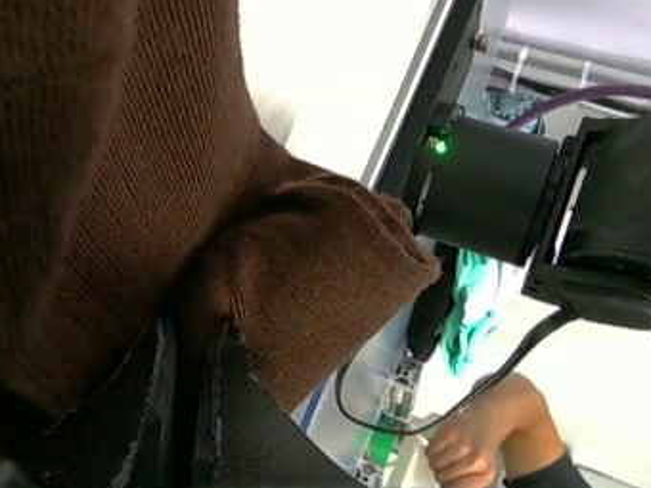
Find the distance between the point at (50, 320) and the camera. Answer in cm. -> About 10 centimetres.
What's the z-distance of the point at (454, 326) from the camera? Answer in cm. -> About 78 centimetres.
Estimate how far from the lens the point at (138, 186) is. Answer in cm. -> About 11 centimetres.
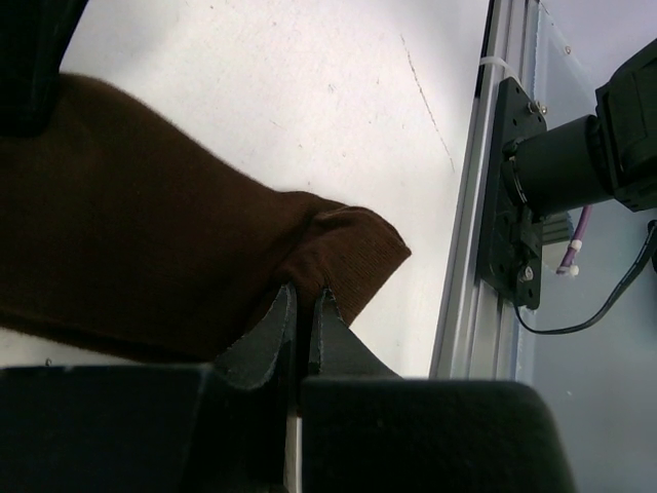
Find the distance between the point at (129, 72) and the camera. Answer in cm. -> About 15 centimetres.
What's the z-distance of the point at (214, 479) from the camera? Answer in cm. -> About 4 centimetres.
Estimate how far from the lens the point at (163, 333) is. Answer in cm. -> About 13 centimetres.
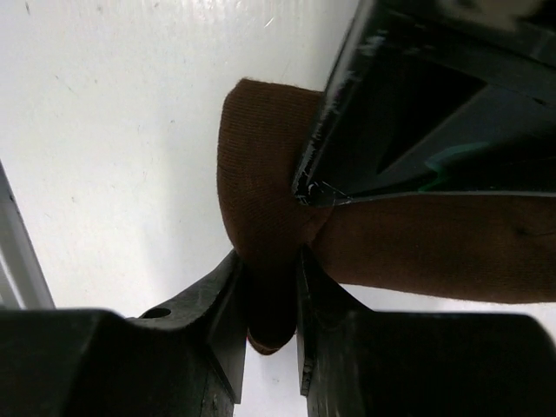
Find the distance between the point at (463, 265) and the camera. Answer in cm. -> About 14 centimetres.
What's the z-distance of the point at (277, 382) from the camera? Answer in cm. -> About 20 centimetres.
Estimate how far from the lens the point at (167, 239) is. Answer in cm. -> About 16 centimetres.
